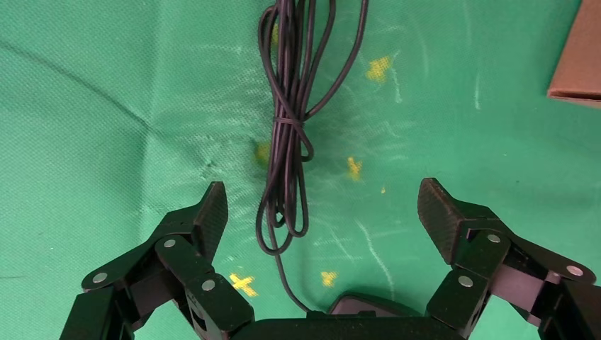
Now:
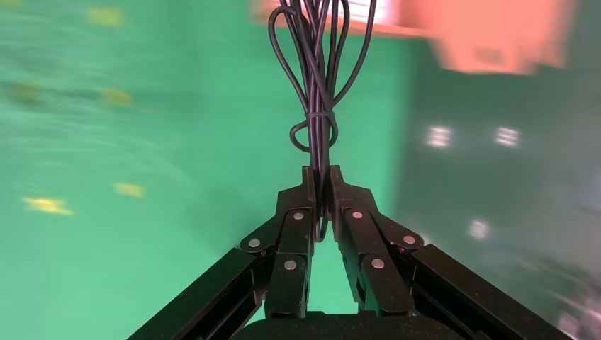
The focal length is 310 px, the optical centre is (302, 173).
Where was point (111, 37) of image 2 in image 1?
[388, 96]
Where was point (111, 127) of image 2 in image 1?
[348, 205]
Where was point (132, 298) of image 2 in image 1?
out of view
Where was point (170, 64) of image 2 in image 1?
[439, 135]
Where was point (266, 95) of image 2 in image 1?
[527, 186]
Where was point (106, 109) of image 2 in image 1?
[351, 183]
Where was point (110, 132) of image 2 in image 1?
[345, 211]
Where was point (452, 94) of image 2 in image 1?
out of view
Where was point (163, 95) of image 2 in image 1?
[416, 173]
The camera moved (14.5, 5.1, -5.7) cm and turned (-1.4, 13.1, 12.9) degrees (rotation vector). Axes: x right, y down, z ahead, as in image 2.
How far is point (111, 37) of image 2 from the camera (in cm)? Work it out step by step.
Same point in image 1: (388, 96)
Lens distortion: small
Without the rotation = (388, 96) rotated by (1.4, -13.1, -12.9) degrees = (296, 81)
Disparity in x = 296 - 111 = 185 px
Pixels from centre = 296 - 302 = -6 px
Depth = (focal length * move right - pixels from centre * move ahead) / disparity = (310 * 14.5 - (-6) * (-5.7)) / 185 = (4495 - 34.2) / 185 = 4460.8 / 185 = 24.1 cm
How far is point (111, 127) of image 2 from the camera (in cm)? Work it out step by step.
Same point in image 1: (348, 205)
Lens distortion: small
Without the rotation = (348, 205) rotated by (1.4, -13.1, -12.9) degrees = (282, 194)
Disparity in x = 282 - 111 = 171 px
Pixels from centre = 282 - 302 = -20 px
Depth = (focal length * move right - pixels from centre * move ahead) / disparity = (310 * 14.5 - (-20) * (-5.7)) / 171 = (4495 - 114) / 171 = 4381 / 171 = 25.6 cm
